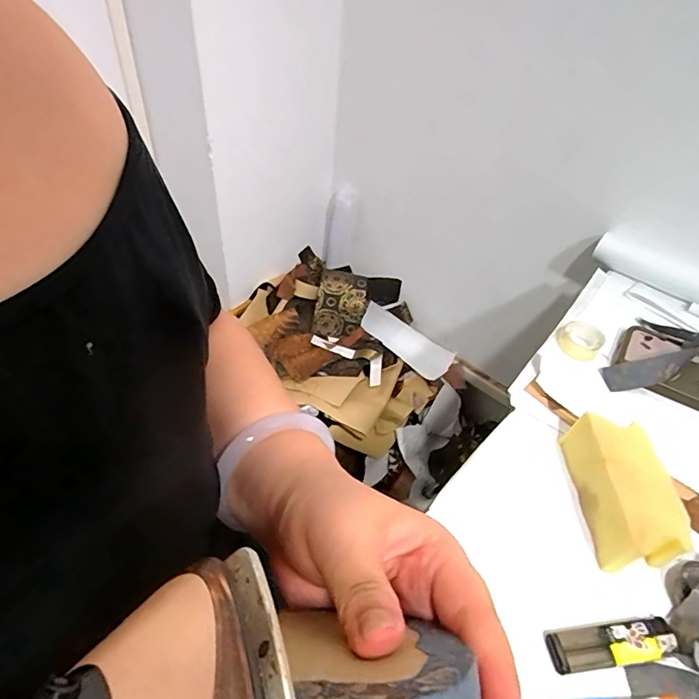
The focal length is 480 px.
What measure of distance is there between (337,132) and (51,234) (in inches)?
28.30

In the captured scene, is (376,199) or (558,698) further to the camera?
(376,199)

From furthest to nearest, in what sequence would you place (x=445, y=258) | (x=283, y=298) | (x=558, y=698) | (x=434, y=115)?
(x=283, y=298)
(x=445, y=258)
(x=434, y=115)
(x=558, y=698)

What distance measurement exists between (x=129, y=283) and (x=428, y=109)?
1.810 feet

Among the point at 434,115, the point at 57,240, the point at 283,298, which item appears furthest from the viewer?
the point at 283,298

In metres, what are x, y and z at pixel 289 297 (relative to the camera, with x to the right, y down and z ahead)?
(-0.117, -0.101, 0.945)

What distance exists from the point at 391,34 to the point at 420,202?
237mm

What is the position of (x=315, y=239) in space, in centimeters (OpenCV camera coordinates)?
(-7.0, -22.5, 98.1)

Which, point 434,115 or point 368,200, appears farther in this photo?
point 368,200

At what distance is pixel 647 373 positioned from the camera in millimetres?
457

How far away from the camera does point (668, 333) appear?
1.610ft

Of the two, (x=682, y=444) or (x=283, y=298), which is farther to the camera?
(x=283, y=298)

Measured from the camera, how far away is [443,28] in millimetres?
520

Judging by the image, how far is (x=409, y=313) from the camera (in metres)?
0.95

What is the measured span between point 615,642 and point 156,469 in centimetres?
29.8

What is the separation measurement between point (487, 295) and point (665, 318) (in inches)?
11.69

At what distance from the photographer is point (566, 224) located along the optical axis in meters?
0.62

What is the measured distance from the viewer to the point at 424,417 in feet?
2.88

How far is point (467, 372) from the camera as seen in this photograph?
916 millimetres

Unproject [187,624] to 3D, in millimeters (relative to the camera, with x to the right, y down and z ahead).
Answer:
(-35, 60, 105)

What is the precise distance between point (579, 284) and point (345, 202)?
1.460ft

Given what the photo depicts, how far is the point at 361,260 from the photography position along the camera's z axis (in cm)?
96.0

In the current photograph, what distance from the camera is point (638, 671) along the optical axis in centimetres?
29.9
